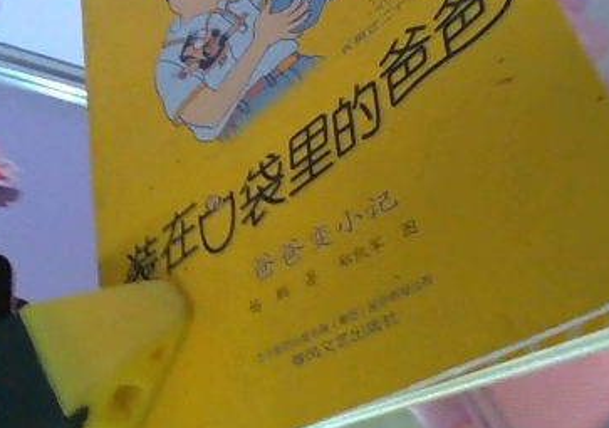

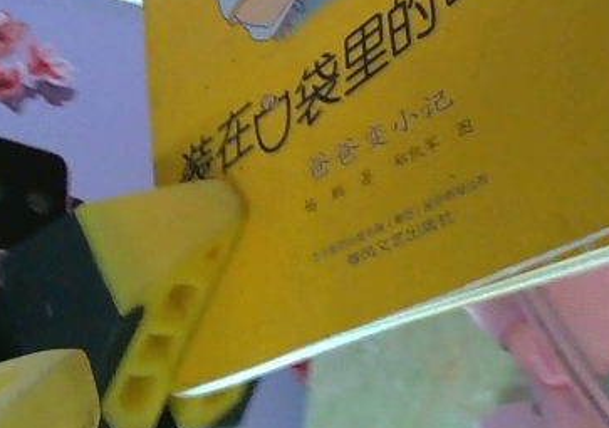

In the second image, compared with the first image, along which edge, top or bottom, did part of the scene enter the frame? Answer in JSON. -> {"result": "bottom"}
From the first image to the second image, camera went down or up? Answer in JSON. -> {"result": "down"}
